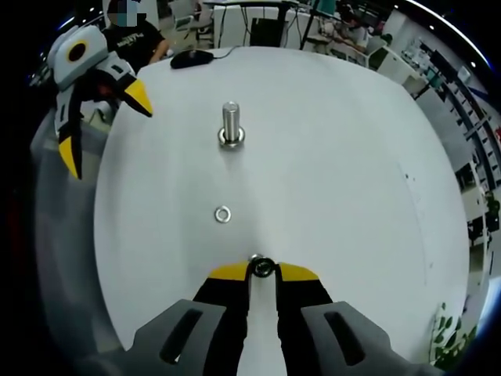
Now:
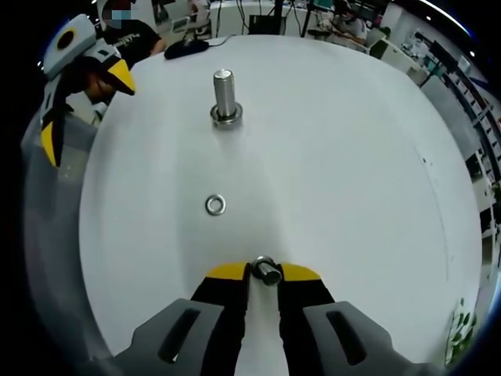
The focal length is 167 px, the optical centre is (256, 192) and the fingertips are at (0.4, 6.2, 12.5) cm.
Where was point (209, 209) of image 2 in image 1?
[217, 218]
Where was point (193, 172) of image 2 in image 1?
[202, 187]
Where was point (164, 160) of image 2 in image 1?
[176, 174]
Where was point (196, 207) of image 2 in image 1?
[204, 216]
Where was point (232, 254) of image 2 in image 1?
[234, 254]
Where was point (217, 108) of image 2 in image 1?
[223, 131]
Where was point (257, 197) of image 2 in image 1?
[256, 209]
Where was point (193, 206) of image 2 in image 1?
[201, 215]
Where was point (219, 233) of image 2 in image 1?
[224, 238]
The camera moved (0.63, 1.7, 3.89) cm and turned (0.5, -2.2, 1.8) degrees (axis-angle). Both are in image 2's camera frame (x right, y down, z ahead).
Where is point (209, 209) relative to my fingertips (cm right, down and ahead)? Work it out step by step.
In image 1: (217, 218)
Lens distortion: small
Without the rotation = (217, 218) rotated by (-0.5, 2.2, -1.8) degrees = (225, 220)
Disparity in x = 225 − 209 = 16 px
Pixels from centre = 225 − 256 = -31 px
Depth = (focal length × move right − pixels from centre × move ahead) / disparity = (167 × 0.63 − (-31) × 3.89) / 16 = (105.21 − (-120.59)) / 16 = 225.8 / 16 = 14.1 cm
Right of the camera = (x − centre x) × depth / focal length = (209 − 256) × 14.1 / 167 = -4.0 cm
Down from the camera = (y − centre y) × depth / focal length = (209 − 192) × 14.1 / 167 = 1.4 cm
Offset = (right, down, depth) − fingertips = (-4.0, 1.4, 14.1) − (0.4, 6.2, 12.5) = (-4.4, -4.8, 1.6) cm
Between the fingers? no
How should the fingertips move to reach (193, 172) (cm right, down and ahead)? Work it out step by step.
In image 1: (202, 187)
Lens distortion: small
Without the rotation = (202, 187) rotated by (-0.5, 2.2, -1.8) degrees = (209, 190)
Disparity in y = 190 − 172 = 18 px
Pixels from centre = 190 − 192 = -2 px
Depth = (focal length × move down − pixels from centre × move ahead) / disparity = (167 × 1.7 − (-2) × 3.89) / 18 = (283.9 − (-7.78)) / 18 = 291.68 / 18 = 16.2 cm
Right of the camera ≈ -6.4 cm
Down from the camera ≈ -2.0 cm
Offset = (right, down, depth) − fingertips = (-6.4, -2.0, 16.2) − (0.4, 6.2, 12.5) = (-6.8, -8.2, 3.7) cm
Between the fingers? no
